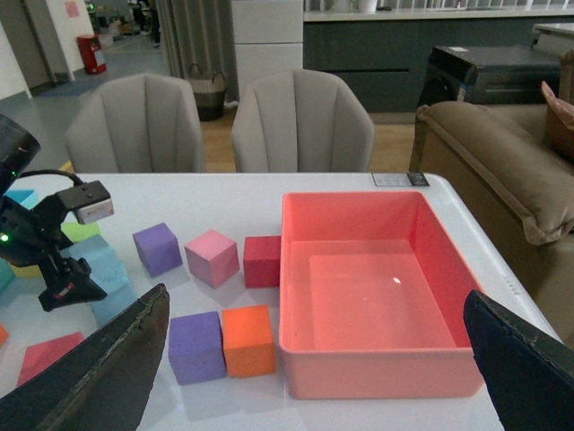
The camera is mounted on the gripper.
[request] Using depth, how far is the point at x=138, y=111 from the pink bin @ x=377, y=378, in inches?
[reply] About 45.2 inches apart.
